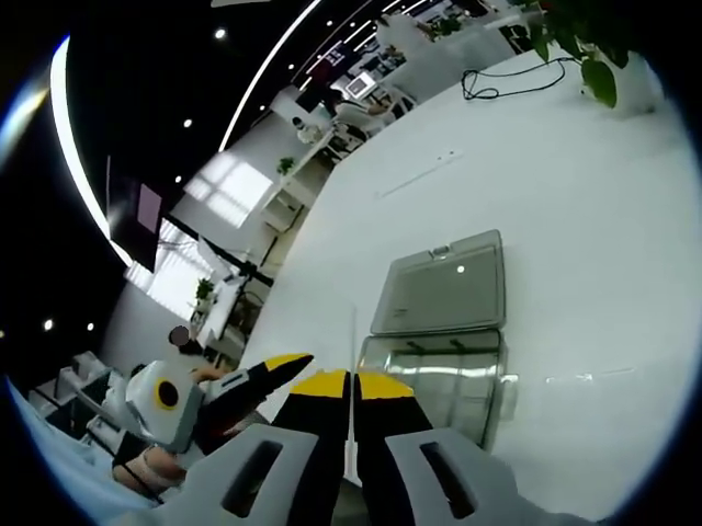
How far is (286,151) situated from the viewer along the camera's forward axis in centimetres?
513.7

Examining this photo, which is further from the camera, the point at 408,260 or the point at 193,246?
the point at 193,246

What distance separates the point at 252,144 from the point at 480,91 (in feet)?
18.569

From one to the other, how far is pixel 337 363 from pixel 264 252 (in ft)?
15.413

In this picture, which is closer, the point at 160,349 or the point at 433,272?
the point at 433,272

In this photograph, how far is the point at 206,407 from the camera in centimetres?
16.1

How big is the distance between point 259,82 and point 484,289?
18.013 ft

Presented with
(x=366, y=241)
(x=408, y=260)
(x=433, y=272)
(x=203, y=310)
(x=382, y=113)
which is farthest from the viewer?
(x=203, y=310)

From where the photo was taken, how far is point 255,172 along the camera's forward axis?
469.5 cm

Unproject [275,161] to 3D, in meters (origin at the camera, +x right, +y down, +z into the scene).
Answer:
(-1.829, -2.565, 4.961)

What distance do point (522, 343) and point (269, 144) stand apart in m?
6.120

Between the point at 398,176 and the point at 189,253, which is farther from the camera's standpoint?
the point at 189,253

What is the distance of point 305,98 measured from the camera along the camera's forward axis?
2799 millimetres

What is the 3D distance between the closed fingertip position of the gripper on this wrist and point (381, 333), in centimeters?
14.3

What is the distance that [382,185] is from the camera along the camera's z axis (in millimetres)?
591

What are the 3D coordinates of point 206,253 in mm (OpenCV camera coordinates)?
(-581, -58, 799)

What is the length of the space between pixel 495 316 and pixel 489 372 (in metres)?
0.056

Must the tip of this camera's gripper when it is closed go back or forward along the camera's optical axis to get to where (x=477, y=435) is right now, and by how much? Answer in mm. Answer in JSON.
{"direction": "forward", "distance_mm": 20}

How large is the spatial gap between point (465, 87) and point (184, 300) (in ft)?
16.155

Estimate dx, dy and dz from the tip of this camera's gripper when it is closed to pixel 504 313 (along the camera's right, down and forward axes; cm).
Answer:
(12.6, -2.3, 3.9)

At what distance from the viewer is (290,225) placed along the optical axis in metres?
4.580

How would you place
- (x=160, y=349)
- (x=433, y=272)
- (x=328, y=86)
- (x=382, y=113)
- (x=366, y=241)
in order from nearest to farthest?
(x=433, y=272) < (x=366, y=241) < (x=382, y=113) < (x=328, y=86) < (x=160, y=349)

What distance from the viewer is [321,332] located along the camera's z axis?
0.430 meters

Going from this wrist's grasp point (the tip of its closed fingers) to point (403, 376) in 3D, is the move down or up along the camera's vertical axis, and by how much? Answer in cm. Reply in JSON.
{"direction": "down", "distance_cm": 6.7}

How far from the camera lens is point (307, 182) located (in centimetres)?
360.1

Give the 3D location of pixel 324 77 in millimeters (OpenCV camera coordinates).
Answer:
(-304, -2094, 1893)

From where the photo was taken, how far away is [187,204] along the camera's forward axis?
3848 millimetres
